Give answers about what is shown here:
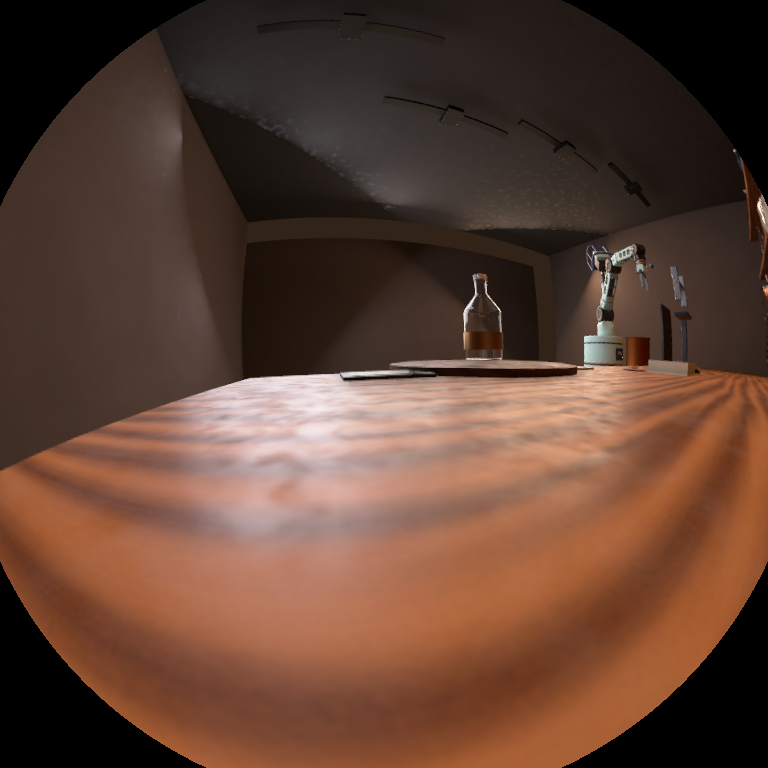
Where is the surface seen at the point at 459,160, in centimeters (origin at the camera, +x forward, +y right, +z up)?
(167.3, 71.0, 210.3)

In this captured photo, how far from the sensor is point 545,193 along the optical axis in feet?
6.233

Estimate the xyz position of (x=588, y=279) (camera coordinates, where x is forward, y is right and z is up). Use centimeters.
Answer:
(291.1, 326.9, 167.1)

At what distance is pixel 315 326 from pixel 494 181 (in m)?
3.020

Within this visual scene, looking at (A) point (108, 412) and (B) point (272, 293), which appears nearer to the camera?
(A) point (108, 412)

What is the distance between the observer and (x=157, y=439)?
120 millimetres

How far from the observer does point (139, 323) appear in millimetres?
918

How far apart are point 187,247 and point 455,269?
12.744 feet

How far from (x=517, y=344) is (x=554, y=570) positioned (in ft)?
16.663

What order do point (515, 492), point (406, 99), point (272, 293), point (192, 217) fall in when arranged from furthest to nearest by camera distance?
point (272, 293) > point (192, 217) > point (406, 99) > point (515, 492)

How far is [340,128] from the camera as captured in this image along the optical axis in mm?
1277

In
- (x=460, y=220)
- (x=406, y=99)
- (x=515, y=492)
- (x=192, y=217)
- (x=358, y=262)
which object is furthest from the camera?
(x=358, y=262)

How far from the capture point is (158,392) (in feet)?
3.703

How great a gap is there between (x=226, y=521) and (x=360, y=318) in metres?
3.792

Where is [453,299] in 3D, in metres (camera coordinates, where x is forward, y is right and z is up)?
(3.994, 1.160, 1.411)

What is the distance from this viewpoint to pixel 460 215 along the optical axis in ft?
9.078

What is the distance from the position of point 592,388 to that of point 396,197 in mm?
3054

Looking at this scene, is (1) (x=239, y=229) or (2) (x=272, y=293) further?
(2) (x=272, y=293)

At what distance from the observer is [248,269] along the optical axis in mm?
3231

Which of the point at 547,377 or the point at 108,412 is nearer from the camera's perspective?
the point at 547,377

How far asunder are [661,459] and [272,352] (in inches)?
152.05

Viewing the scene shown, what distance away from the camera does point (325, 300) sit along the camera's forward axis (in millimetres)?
3556

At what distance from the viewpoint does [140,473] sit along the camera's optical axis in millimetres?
74
